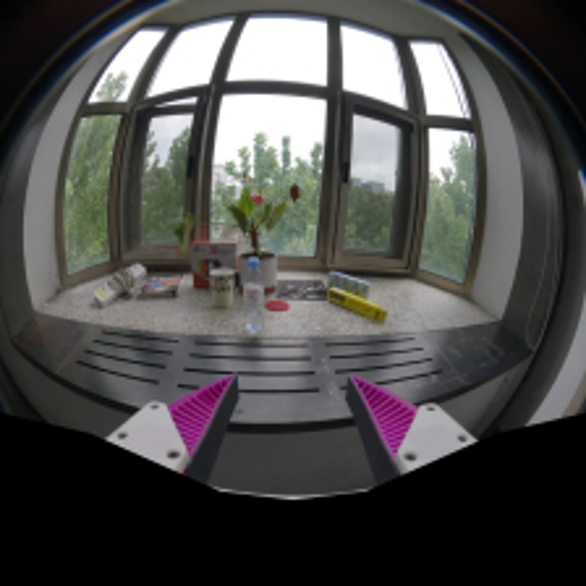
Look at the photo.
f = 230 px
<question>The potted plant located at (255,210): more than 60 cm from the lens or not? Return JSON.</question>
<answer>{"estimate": true}</answer>
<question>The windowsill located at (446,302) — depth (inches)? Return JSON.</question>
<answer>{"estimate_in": 40.3}</answer>
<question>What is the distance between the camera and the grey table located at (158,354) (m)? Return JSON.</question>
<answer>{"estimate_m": 0.516}</answer>
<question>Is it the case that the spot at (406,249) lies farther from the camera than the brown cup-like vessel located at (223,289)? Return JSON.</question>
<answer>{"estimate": true}</answer>
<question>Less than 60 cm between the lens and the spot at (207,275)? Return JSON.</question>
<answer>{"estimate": false}</answer>
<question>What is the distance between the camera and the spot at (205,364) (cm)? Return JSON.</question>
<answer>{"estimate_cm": 51.3}</answer>
